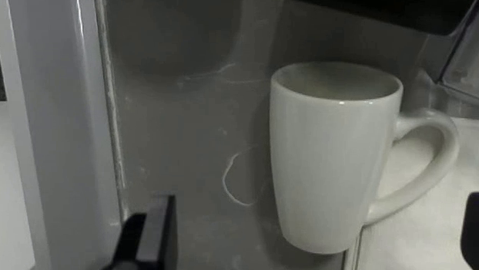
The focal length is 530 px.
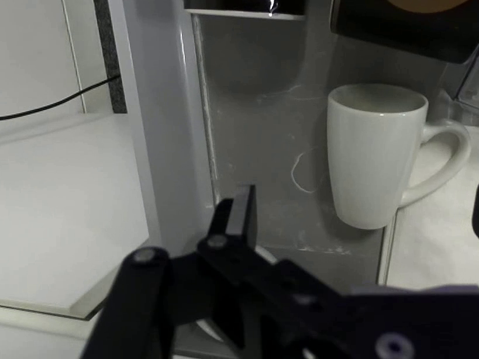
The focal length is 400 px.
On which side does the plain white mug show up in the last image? Right.
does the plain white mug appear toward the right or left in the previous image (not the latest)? Right.
